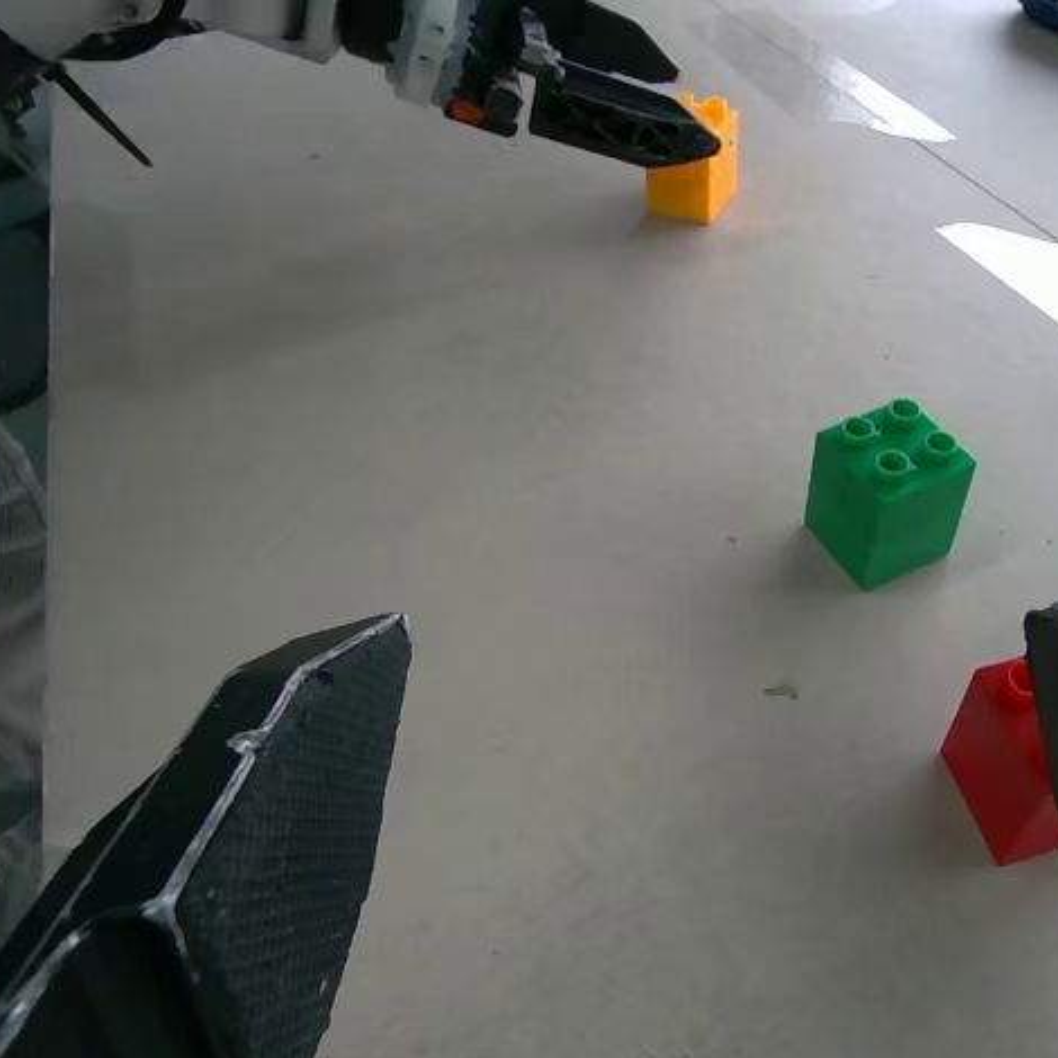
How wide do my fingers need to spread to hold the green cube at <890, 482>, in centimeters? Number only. 4.5
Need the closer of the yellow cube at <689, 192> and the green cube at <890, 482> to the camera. green cube
